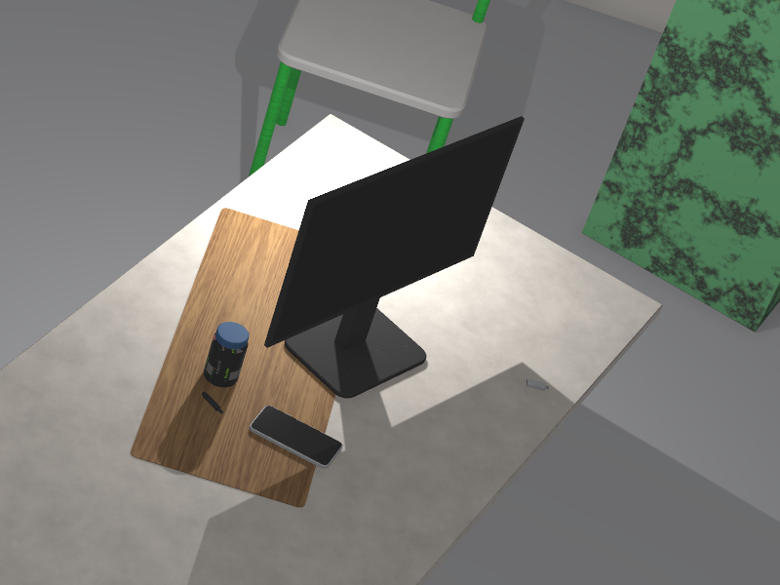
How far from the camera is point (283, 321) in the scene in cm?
373.0

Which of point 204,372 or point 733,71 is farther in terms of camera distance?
point 733,71

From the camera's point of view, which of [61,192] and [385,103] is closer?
[61,192]

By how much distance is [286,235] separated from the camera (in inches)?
164.93

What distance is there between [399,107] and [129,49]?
70.2cm

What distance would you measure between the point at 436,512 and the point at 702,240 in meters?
1.904

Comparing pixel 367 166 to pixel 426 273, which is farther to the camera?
pixel 367 166

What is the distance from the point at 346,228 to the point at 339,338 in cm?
33.9

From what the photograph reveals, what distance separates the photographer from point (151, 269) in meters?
4.021

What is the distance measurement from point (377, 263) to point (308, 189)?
1.692 ft

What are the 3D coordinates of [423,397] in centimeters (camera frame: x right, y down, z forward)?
(5.8, 18.2, 395.2)

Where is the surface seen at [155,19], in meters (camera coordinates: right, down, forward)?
(-0.602, -0.700, 5.851)

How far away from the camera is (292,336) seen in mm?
3786

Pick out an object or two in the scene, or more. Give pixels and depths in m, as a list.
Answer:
- monitor [383, 256]: 3.837 m
- jar [226, 354]: 3.780 m

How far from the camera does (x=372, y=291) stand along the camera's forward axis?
3887 mm

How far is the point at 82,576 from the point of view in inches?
135.57

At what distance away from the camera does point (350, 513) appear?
3693 mm

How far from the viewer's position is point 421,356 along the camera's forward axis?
4.015 m
